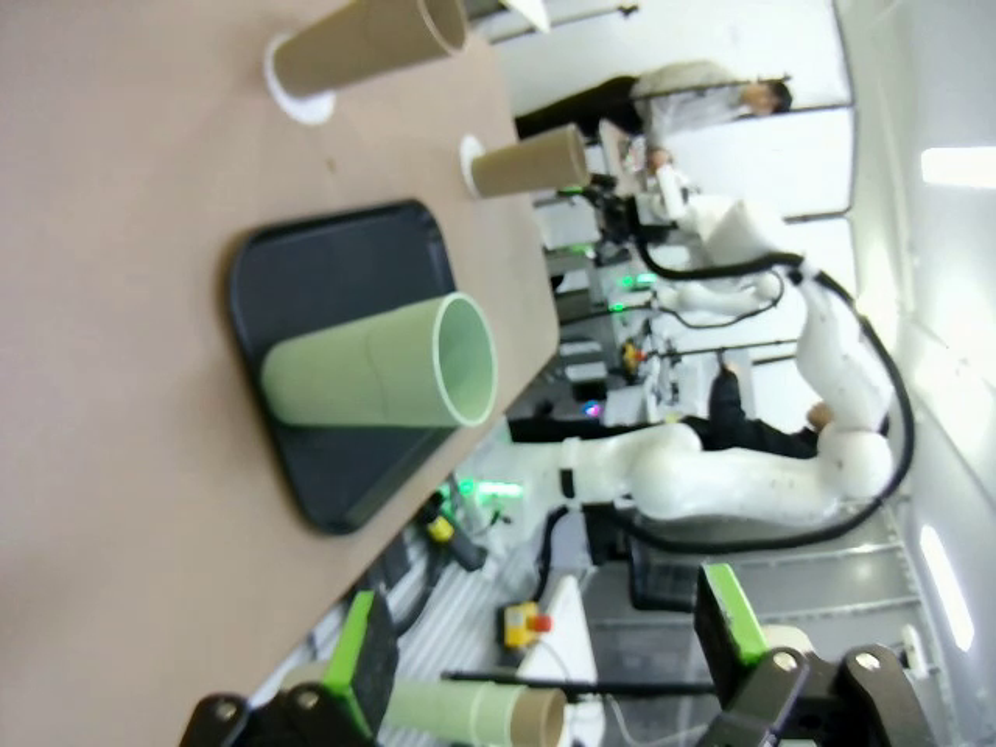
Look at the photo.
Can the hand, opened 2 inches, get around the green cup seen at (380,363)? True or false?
false
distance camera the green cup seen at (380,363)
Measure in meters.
0.343 meters
